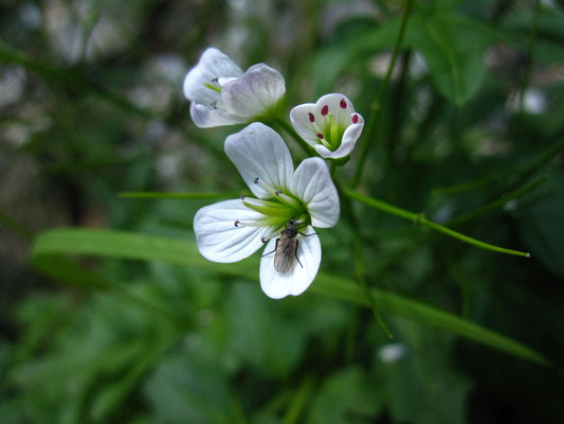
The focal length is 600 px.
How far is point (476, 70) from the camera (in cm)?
6.3
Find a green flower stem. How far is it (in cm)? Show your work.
Position in the image: (428, 223)
Edges: (343, 191), (527, 257)
Span in pixels = √((527 - 343)² + (257 - 191)²) = 195 px
Physical span ≈ 1.8 cm
Distance = focal length · physical span / span in pixels = 600 · 1.8 / 195 = 5.5 cm
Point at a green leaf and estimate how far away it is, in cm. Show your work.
Position in the image: (248, 267)
Edges: (44, 233), (544, 360)
Span in pixels = √((544 - 44)² + (360 - 233)²) = 516 px
Physical span ≈ 6.0 cm
Distance = focal length · physical span / span in pixels = 600 · 6.0 / 516 = 7.0 cm
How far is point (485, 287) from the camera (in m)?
0.078
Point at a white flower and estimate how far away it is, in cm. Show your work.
Position in the image: (270, 210)
Edges: (268, 127), (272, 297)
Span in pixels = √((272 - 268)² + (297 - 127)²) = 170 px
Physical span ≈ 1.6 cm
Distance = focal length · physical span / span in pixels = 600 · 1.6 / 170 = 5.6 cm
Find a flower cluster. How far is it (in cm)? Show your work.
Position in the image: (269, 171)
Edges: (252, 67), (292, 294)
Span in pixels = √((292 - 252)² + (294 - 67)²) = 230 px
Physical span ≈ 2.1 cm
Distance = focal length · physical span / span in pixels = 600 · 2.1 / 230 = 5.5 cm
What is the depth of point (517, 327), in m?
0.074
